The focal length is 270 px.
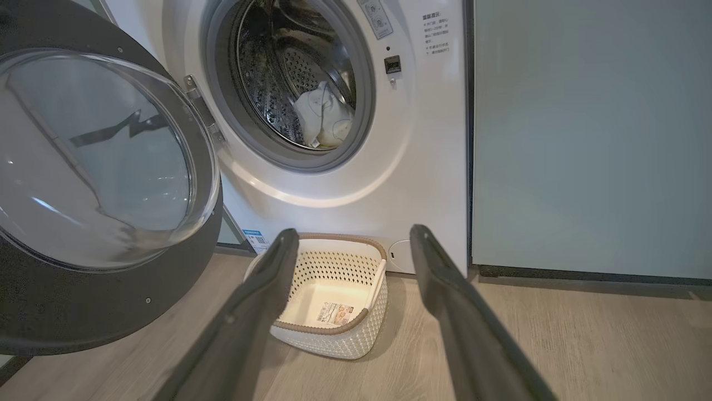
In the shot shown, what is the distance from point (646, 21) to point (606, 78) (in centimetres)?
6.3

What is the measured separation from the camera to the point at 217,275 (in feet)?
2.790

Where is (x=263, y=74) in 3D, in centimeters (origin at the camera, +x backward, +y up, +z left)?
(-63.2, 29.0, 21.0)

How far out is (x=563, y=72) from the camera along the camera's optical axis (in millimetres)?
310

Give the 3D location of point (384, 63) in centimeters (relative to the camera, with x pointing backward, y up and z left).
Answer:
(-38.4, 19.1, -4.4)

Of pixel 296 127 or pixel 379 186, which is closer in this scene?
pixel 379 186

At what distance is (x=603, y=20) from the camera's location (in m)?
0.270

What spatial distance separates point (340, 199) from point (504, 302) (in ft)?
1.311

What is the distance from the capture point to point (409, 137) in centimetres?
42.7

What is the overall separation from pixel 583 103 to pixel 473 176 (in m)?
0.163

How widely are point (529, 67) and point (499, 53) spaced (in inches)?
1.55

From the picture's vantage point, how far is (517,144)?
0.377 metres

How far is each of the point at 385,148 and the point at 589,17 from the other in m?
0.297

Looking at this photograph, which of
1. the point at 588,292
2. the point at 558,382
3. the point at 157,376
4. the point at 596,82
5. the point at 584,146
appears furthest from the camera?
the point at 157,376

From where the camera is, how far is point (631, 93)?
11.80 inches

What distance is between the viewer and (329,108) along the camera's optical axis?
612mm

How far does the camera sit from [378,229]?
573mm

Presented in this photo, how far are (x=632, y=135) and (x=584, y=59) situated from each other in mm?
122

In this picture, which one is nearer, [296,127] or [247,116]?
[247,116]

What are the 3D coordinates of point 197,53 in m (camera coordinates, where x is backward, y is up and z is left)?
(-0.469, 0.255, 0.275)

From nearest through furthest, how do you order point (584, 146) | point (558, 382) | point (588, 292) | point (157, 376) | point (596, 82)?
point (596, 82) → point (584, 146) → point (558, 382) → point (588, 292) → point (157, 376)

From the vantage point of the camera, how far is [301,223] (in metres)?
0.647

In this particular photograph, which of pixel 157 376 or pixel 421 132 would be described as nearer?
pixel 421 132
